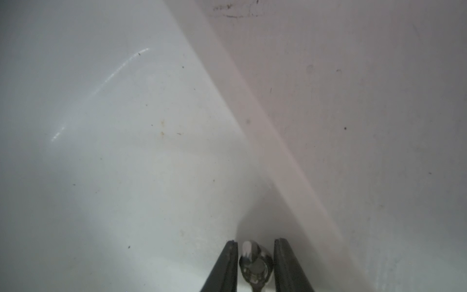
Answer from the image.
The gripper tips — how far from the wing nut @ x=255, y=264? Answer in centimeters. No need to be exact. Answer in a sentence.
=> The straight-line distance between the gripper tips and the wing nut @ x=255, y=264 is 1 centimeter.
